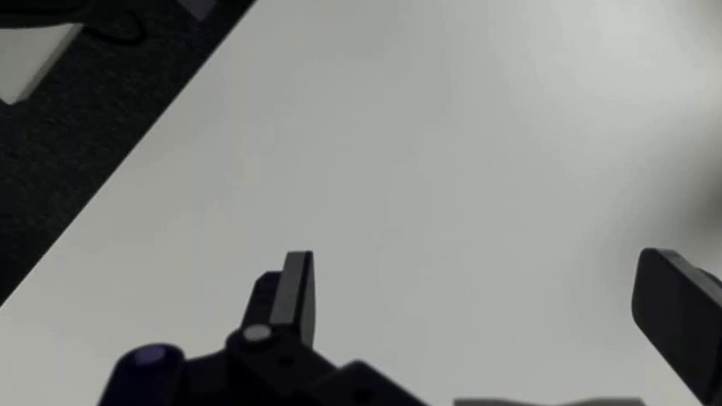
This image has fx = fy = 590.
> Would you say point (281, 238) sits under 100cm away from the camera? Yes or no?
Yes
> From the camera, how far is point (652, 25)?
Looks like 42.3cm.
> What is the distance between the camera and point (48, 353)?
Roughly 50.1cm from the viewpoint.
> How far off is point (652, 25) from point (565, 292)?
About 21.9cm apart.
